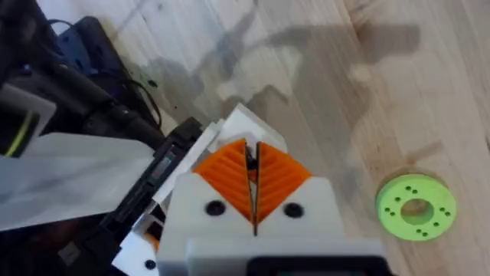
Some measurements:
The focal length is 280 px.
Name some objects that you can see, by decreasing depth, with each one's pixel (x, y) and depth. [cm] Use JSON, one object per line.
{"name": "black power strip", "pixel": [85, 45], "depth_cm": 37.6}
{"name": "green disc with holes", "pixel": [417, 207], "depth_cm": 36.6}

